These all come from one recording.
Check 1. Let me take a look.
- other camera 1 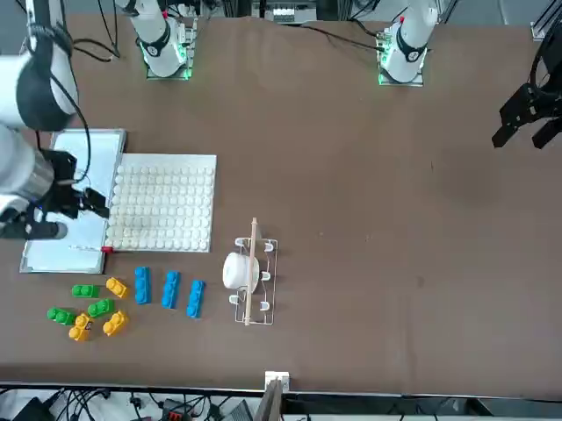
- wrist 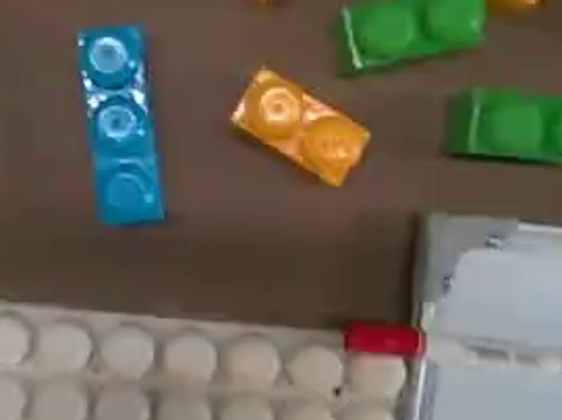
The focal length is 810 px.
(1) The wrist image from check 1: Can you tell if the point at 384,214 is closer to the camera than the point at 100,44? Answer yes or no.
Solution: no
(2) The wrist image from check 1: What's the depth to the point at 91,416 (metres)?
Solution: 0.397 m
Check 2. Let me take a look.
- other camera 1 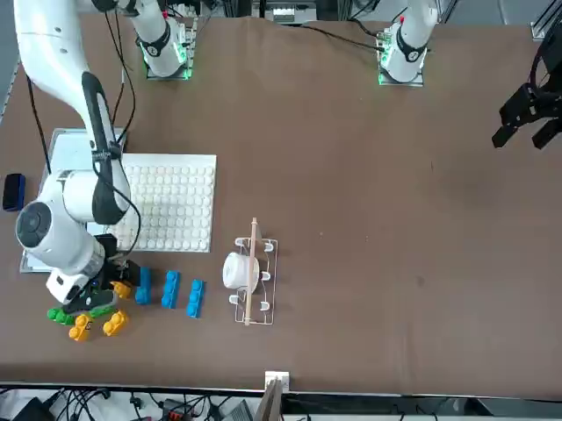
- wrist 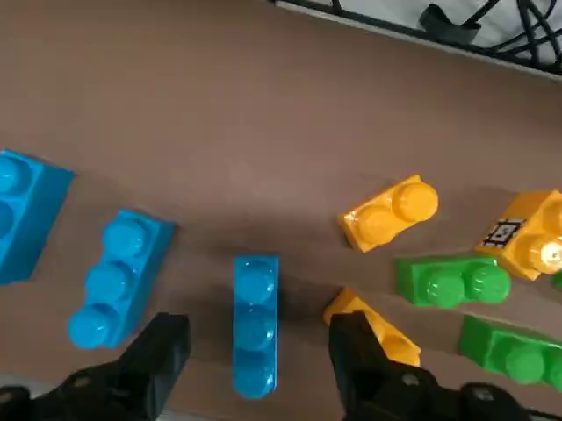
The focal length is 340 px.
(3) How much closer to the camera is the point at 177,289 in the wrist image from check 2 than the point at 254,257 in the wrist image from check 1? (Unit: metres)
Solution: 0.159 m
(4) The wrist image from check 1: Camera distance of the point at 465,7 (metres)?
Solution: 0.386 m
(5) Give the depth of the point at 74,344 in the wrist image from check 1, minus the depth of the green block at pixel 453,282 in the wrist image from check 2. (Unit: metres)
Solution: 0.161 m
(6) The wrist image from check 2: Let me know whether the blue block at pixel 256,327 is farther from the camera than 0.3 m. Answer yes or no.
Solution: no
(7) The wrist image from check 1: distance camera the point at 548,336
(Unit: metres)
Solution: 0.432 m
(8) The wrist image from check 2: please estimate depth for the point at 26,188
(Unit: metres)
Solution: 0.234 m
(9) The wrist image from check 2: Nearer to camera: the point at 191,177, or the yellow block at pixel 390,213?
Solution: the yellow block at pixel 390,213
